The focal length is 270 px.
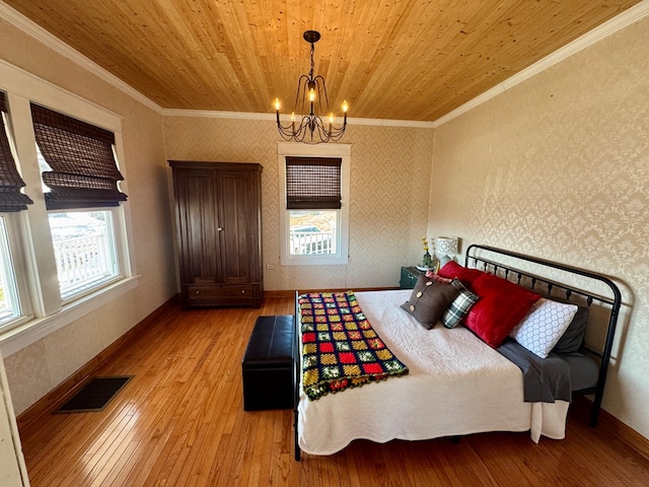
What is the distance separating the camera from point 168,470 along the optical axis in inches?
61.7

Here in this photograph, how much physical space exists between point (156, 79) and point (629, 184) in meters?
4.05

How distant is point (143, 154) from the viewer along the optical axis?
3.24 meters

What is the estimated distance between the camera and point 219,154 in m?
3.85

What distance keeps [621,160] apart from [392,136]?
2.73 meters

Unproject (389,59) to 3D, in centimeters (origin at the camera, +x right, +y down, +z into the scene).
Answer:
(56, -158, 230)

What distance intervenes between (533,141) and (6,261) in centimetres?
419

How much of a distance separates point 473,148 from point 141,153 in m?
3.97

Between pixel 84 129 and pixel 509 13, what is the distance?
3402 mm

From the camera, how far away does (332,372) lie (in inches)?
63.3

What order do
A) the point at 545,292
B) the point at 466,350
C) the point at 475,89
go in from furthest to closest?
1. the point at 475,89
2. the point at 545,292
3. the point at 466,350

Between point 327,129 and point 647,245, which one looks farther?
point 327,129

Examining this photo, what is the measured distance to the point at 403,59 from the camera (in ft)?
7.55

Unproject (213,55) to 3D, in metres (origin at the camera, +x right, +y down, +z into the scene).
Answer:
(-0.94, -1.59, 2.27)

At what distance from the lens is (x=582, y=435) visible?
5.96ft

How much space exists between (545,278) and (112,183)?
13.5 ft

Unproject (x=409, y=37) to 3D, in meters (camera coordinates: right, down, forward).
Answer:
(0.63, -1.54, 2.00)

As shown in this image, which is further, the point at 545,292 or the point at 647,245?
the point at 545,292

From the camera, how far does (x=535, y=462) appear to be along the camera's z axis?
164 centimetres

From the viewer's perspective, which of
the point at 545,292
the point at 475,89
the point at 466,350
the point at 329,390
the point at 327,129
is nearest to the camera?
the point at 329,390

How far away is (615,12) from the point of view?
1.72 m

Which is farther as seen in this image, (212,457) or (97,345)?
(97,345)

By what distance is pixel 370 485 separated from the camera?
4.93 ft
